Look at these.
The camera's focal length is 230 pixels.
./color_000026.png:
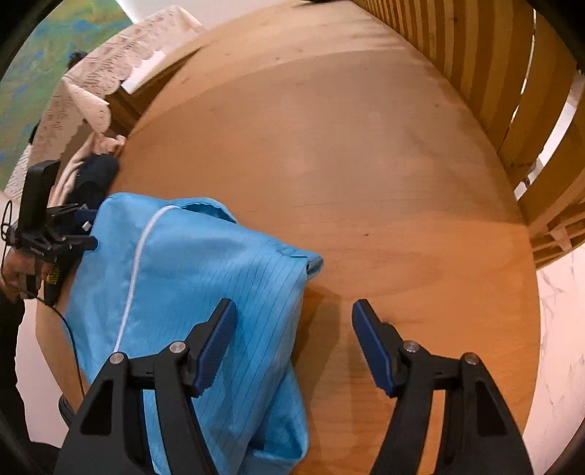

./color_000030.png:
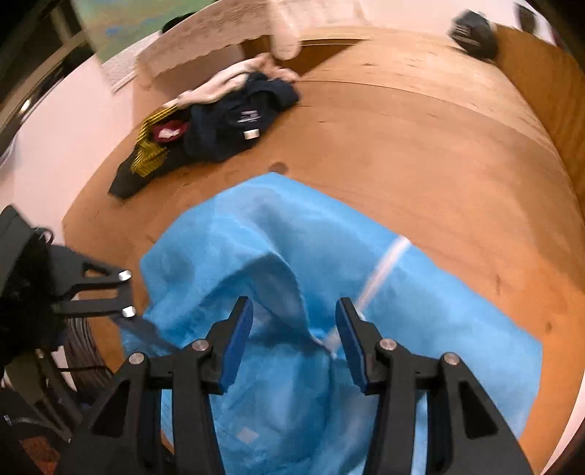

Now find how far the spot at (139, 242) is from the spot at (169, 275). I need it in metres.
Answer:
Around 0.166 m
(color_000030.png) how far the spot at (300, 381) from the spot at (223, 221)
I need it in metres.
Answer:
Around 0.145 m
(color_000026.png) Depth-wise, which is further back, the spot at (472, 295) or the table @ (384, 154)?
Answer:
The table @ (384, 154)
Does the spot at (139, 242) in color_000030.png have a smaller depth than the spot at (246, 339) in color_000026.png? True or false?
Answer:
False
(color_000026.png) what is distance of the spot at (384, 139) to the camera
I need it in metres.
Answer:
Around 0.188 m
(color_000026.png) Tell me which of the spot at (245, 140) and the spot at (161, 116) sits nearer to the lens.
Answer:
The spot at (245, 140)
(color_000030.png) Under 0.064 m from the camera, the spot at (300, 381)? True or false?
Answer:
False
